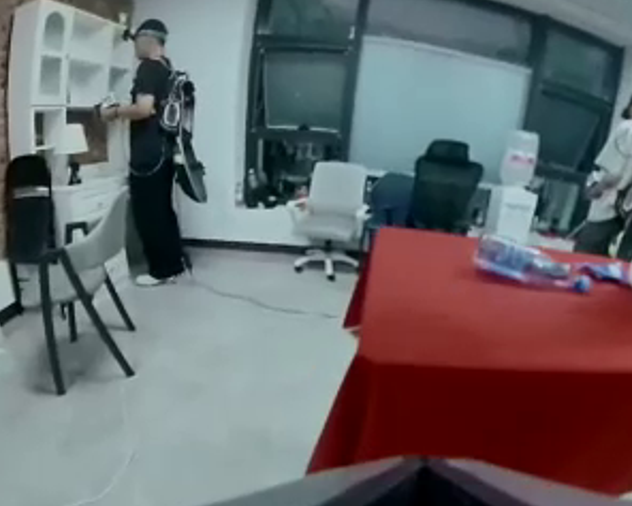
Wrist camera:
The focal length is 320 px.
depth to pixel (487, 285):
0.50 m
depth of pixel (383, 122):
2.90 m
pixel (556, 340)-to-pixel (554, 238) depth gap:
2.31 m
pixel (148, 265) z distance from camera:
2.35 m
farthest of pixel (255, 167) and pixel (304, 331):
pixel (255, 167)
